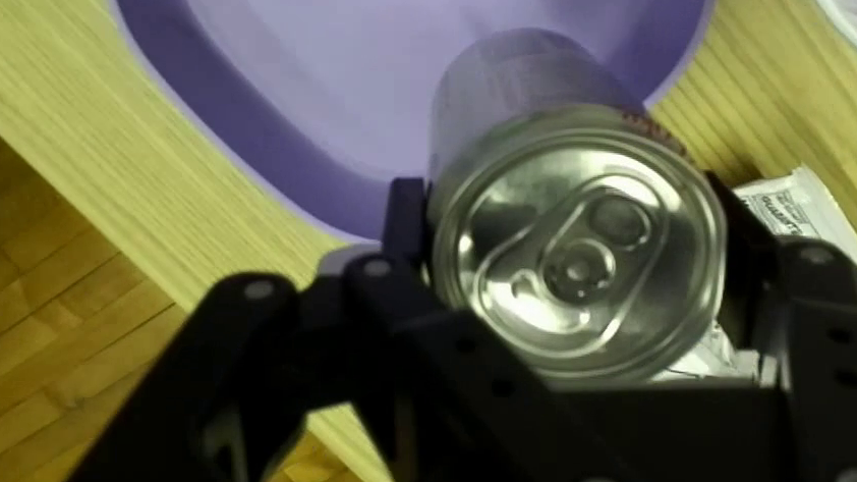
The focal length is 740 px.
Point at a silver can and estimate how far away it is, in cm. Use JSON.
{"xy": [575, 212], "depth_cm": 13.9}
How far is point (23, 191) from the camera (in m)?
1.147
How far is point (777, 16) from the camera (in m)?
0.271
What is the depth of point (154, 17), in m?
0.272
